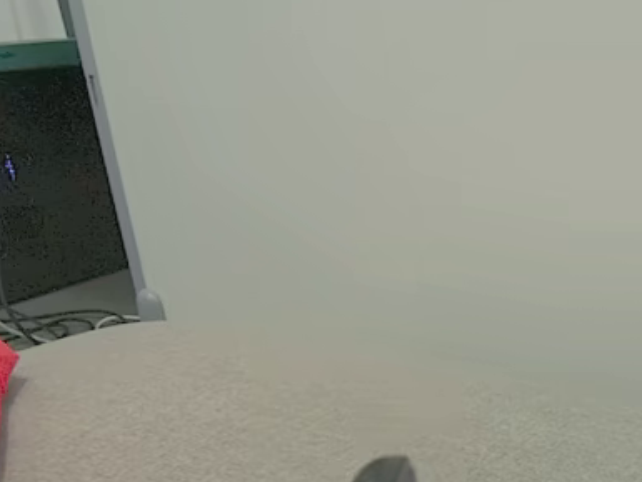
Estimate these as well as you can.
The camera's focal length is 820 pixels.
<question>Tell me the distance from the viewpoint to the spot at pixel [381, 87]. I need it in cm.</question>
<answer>89.5</answer>
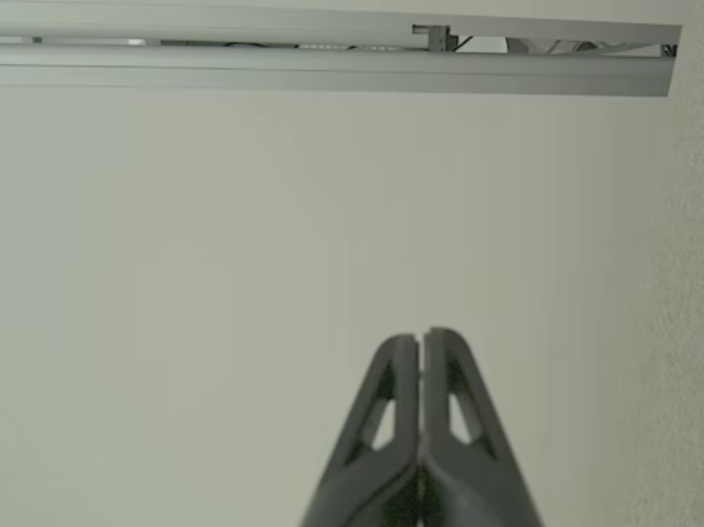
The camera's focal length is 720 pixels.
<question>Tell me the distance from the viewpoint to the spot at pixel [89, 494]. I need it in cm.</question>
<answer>97.2</answer>
